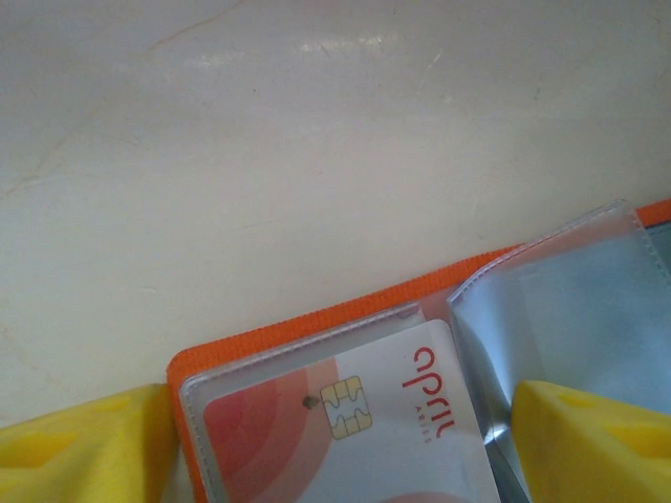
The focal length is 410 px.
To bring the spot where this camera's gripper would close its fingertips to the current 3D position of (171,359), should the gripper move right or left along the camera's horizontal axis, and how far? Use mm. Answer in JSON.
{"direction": "left", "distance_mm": 39}

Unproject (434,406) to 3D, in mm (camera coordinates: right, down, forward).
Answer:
(21, 34, 89)

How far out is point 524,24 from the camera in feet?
0.34

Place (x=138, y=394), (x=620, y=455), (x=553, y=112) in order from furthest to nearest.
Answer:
(x=553, y=112)
(x=138, y=394)
(x=620, y=455)

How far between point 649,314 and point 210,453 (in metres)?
0.10

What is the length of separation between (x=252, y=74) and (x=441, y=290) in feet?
0.22

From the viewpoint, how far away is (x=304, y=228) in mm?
98

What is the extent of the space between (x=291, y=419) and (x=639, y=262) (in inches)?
3.53

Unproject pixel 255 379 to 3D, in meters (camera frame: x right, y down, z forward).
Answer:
(-0.017, 0.026, 0.084)

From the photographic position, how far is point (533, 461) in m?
0.08

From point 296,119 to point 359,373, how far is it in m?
0.06

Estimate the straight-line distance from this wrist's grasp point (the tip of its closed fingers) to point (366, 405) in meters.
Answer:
0.009

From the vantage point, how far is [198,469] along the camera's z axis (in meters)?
0.08

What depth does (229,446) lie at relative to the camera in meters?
0.08

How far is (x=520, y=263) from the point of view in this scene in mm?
97

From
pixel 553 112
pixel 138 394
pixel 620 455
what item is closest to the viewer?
pixel 620 455

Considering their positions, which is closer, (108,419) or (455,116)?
(108,419)

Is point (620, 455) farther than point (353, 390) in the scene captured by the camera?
No

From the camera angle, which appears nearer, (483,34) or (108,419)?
(108,419)

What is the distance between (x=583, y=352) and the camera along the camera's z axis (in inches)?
3.76

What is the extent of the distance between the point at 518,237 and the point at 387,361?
46 millimetres

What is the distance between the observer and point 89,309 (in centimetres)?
9.3

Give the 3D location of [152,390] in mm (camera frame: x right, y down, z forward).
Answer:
(-39, 30, 87)

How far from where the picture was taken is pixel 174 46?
9.5cm

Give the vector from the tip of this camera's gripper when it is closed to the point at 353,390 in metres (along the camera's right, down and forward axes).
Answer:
(0.002, -0.006, -0.008)

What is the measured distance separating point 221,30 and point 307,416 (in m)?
0.09
